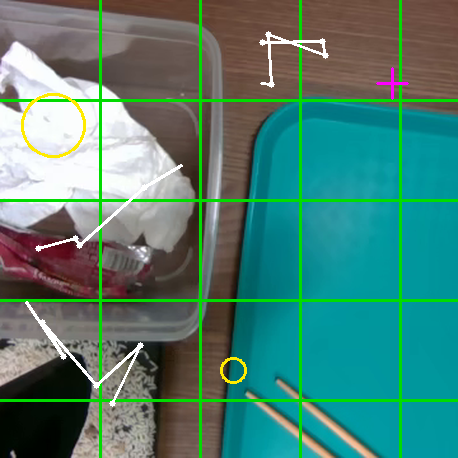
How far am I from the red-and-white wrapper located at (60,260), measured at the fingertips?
271 mm
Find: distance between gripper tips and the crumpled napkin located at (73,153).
265 mm
